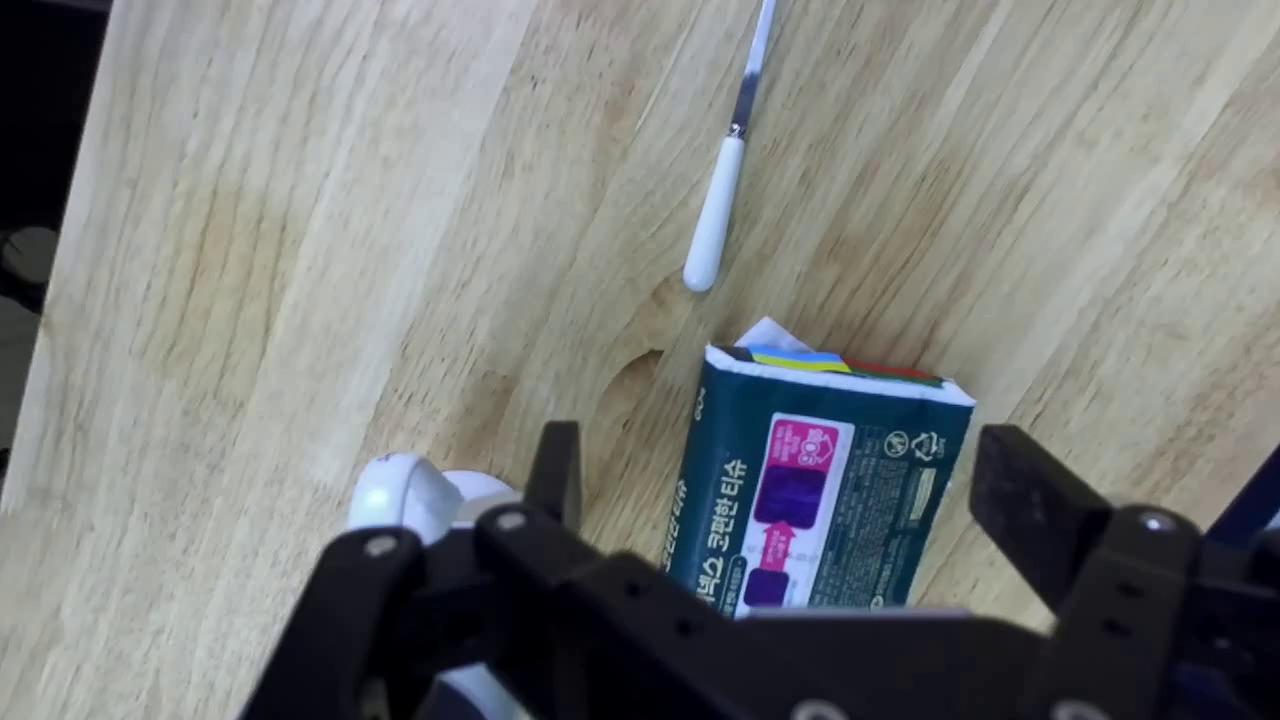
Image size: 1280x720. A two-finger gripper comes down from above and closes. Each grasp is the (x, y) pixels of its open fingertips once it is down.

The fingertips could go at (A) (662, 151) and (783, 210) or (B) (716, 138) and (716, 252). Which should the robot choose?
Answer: A

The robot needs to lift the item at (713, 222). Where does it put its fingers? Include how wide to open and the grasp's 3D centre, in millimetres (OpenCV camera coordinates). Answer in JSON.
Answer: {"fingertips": [[679, 182], [760, 204]], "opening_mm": 34, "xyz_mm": [30, -68, 292]}

